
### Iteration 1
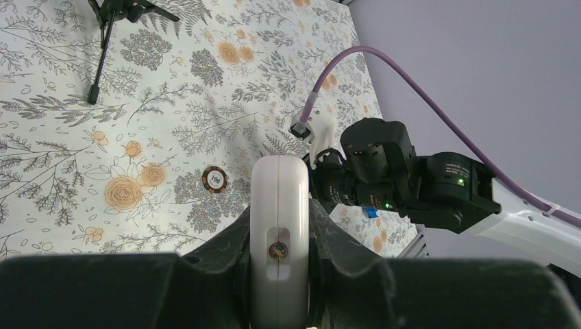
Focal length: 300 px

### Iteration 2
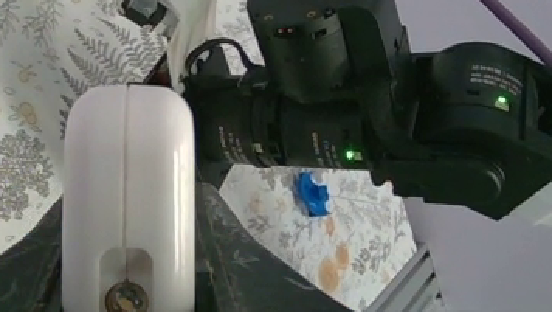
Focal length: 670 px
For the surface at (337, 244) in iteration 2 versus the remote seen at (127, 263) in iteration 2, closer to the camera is the remote seen at (127, 263) in iteration 2.
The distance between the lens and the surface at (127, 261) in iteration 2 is eight centimetres.
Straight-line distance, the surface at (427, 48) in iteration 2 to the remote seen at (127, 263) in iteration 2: eighty-five centimetres.
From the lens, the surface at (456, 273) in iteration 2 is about ninety-six centimetres away.
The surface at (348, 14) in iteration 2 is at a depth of thirty-three centimetres.
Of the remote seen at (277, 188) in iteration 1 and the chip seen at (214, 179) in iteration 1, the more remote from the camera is the chip.
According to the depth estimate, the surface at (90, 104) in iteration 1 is thirty-four centimetres from the camera.
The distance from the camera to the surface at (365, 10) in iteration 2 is thirty-two centimetres.
